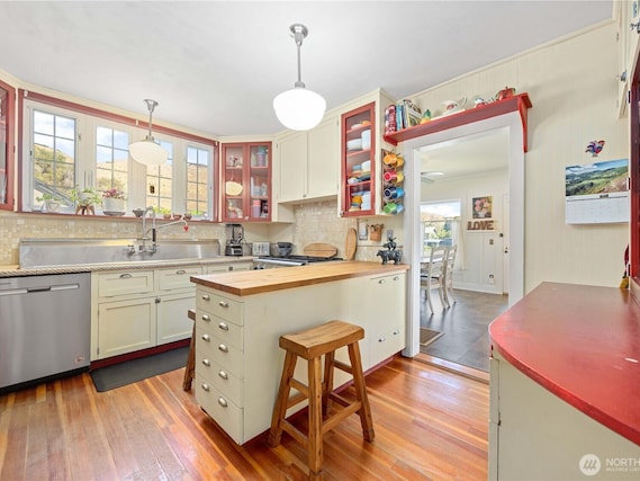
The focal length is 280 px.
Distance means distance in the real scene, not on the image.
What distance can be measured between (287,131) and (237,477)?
10.4 feet

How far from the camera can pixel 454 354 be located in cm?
257

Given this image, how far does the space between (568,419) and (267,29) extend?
7.30 ft

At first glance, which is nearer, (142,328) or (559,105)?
(559,105)

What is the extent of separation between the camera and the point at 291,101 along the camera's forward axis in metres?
1.58

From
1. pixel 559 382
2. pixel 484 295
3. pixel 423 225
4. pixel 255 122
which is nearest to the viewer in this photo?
pixel 559 382

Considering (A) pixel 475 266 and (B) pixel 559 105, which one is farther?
(A) pixel 475 266

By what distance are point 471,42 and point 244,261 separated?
2814 mm

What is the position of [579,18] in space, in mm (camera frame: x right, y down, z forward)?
(1552, -1323, 1671)

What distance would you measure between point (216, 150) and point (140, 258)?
5.27 feet

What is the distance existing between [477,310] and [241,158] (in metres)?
3.93

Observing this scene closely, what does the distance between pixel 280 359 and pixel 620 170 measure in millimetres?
2221

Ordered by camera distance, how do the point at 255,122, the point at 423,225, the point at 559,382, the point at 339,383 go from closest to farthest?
1. the point at 559,382
2. the point at 339,383
3. the point at 255,122
4. the point at 423,225

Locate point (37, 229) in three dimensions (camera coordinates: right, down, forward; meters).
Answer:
(-2.51, -0.10, 2.54)

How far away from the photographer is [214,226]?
3.69m

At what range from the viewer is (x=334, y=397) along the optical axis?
1714 mm

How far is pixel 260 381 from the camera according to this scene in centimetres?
147

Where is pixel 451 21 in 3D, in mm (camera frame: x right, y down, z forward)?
(803, -1330, 1714)

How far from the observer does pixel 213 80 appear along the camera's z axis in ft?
7.77

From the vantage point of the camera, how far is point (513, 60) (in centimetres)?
205

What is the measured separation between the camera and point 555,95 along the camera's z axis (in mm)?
1868

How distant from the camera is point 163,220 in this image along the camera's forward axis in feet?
10.6
